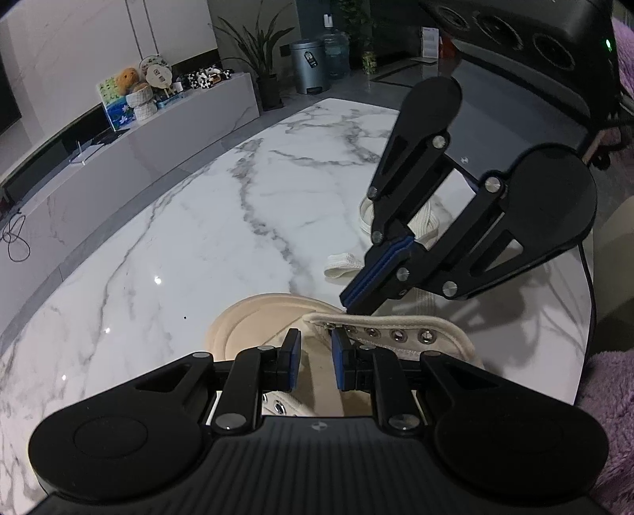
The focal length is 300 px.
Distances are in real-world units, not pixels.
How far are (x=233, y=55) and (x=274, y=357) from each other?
1997 millimetres

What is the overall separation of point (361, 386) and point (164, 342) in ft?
0.729

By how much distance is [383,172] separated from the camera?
0.165 m

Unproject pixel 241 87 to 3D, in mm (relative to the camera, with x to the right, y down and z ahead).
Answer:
(-431, -1007, 1422)

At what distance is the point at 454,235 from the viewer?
12.4cm

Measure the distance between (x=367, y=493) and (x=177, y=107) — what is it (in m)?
1.585

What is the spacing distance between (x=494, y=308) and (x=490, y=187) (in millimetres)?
166

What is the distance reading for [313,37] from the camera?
1.797 meters

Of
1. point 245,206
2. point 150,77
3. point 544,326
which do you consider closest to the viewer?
point 544,326

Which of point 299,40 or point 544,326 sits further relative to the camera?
point 299,40

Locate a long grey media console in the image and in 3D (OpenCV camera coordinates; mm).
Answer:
(159, 131), at (-772, -651, 1181)

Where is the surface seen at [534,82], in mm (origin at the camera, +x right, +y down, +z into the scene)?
(95, -80, 84)

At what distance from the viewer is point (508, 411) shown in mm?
55

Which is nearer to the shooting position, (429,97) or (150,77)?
(429,97)

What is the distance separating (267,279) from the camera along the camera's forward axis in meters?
0.287

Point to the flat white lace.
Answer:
(343, 266)

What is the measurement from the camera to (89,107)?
3.277 feet

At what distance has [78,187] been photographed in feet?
3.137

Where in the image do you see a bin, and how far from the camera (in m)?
[309, 65], 1.689 m

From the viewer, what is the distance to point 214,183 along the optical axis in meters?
0.418
